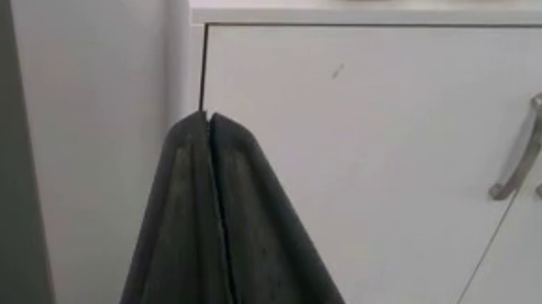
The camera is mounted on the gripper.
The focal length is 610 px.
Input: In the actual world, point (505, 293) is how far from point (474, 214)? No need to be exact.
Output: 9 cm
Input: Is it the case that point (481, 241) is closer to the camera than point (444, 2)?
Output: no
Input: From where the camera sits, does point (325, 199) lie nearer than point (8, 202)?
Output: yes
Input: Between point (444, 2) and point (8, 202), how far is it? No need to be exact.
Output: 32 cm
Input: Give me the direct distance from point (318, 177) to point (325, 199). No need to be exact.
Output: 2 cm
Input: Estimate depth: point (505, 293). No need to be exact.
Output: 42 cm
